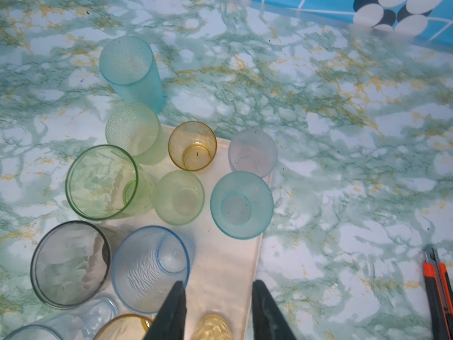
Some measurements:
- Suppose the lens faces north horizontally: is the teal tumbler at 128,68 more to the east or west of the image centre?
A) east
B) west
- B
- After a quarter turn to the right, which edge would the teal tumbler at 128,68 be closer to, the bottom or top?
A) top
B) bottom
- A
